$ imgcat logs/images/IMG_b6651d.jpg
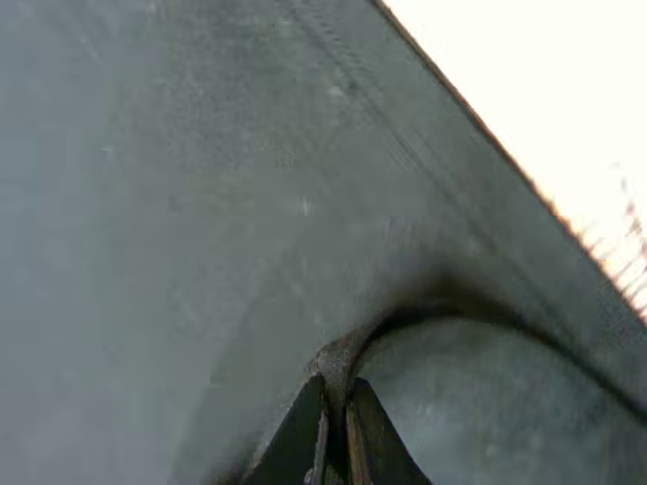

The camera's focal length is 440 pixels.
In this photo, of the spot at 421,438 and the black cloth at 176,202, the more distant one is the black cloth at 176,202.
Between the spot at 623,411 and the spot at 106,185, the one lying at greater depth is the spot at 106,185.
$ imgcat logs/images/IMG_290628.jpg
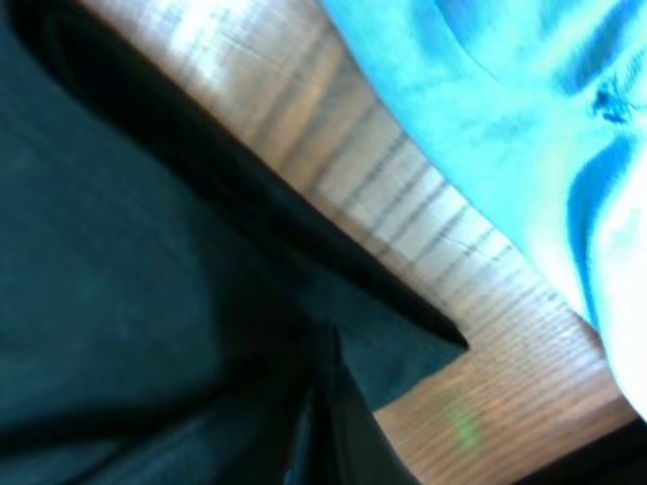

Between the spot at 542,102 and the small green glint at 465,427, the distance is 15 cm.
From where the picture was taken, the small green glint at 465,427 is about 20 cm away.
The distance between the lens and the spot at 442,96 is 11 cm.
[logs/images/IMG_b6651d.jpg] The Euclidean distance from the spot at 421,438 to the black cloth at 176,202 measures 13 cm.
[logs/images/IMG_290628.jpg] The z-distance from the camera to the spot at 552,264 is 13 cm.
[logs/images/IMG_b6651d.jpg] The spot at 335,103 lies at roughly 13 cm from the camera.
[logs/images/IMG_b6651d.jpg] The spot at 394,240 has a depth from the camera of 13 cm.
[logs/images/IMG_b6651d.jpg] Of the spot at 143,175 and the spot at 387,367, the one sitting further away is the spot at 143,175.
